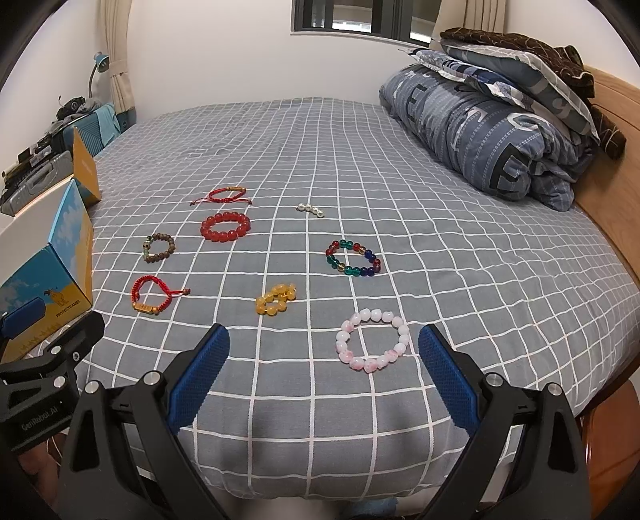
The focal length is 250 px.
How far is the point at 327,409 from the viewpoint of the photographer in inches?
6.58

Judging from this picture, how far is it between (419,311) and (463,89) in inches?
27.29

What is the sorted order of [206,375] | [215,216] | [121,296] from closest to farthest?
1. [206,375]
2. [121,296]
3. [215,216]

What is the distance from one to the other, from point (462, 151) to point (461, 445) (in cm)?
61.4

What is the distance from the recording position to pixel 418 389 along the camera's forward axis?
180 mm

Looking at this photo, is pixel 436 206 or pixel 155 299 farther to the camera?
pixel 436 206

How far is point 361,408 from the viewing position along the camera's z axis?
168 mm

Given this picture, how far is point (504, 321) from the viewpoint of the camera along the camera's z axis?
0.227m

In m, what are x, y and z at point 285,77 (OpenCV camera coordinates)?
(-0.204, -0.889, 0.947)

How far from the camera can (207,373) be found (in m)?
0.082

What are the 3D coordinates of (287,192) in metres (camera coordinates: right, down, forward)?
(-0.070, -0.122, 0.426)

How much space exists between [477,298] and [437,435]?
173mm

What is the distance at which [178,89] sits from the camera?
89.6 cm

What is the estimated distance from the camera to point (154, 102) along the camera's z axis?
912 mm

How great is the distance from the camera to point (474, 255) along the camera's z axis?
0.312 m

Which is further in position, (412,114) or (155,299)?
(412,114)

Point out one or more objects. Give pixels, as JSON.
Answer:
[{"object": "pink bracelet", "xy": [374, 340]}]

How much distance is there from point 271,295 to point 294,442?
14.9 centimetres
